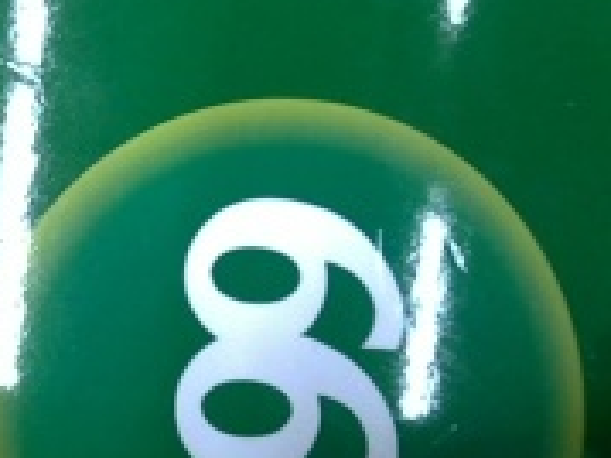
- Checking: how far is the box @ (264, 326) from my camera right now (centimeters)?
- Approximately 6.9 cm.
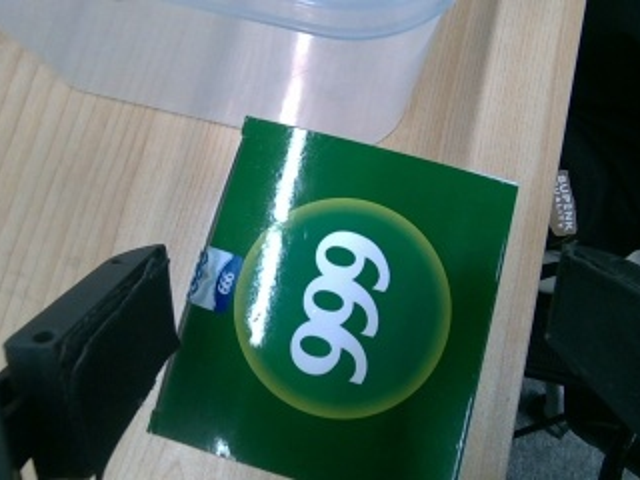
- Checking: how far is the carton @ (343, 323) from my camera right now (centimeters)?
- Approximately 10.7 cm.
